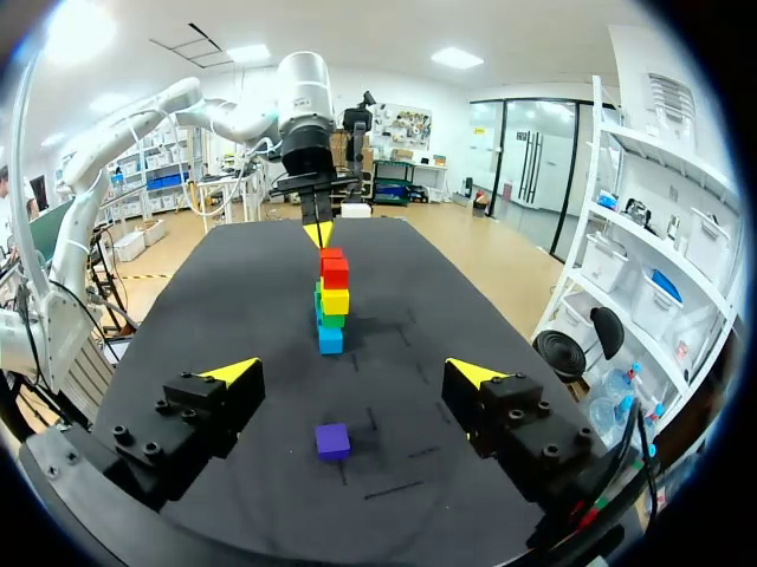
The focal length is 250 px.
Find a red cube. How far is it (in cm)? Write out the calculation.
Pixel: (335, 266)
Edge pixels: (335, 259), (335, 288)
Apparent span = 288 - 259 = 29 px
Physical span ≈ 3.7 cm
Distance from the camera = focal length * physical span / apparent span = 250 * 3.7 / 29 = 31.9 cm
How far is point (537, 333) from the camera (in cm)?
133.3
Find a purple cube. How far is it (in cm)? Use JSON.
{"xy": [332, 440], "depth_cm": 19.7}
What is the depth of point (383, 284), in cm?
50.2
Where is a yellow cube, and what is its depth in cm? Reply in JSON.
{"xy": [335, 300], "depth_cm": 30.8}
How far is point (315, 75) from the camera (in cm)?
30.5
